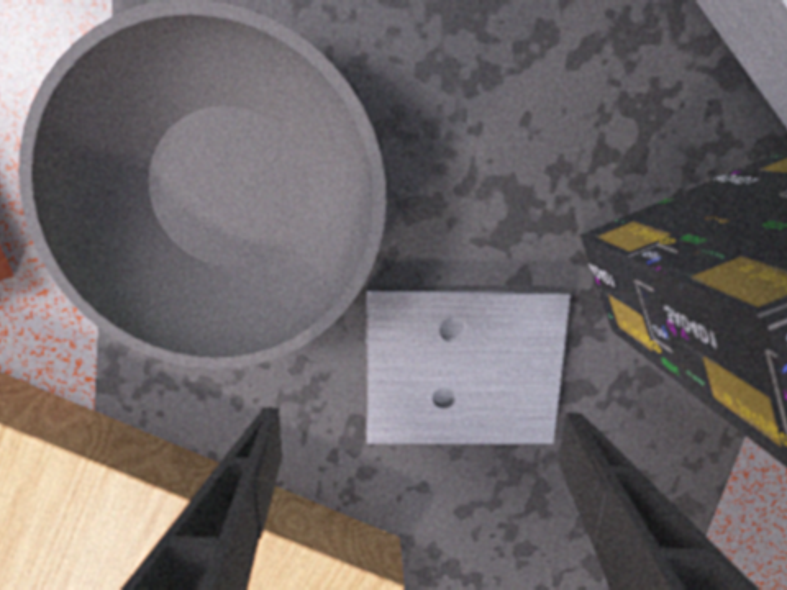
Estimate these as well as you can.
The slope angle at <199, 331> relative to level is 62°.
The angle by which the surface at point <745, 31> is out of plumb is 0°.
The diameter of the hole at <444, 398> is 8 mm.
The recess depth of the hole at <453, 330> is 5 mm.
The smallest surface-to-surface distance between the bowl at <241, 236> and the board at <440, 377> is 16 mm.
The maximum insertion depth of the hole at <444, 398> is 5 mm.
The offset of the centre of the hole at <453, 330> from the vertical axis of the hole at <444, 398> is 24 mm.
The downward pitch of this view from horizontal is 74°.
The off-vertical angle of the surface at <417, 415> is 90°.
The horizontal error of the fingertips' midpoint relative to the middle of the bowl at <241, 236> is 77 mm.
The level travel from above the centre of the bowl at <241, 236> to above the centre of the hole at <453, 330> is 81 mm.
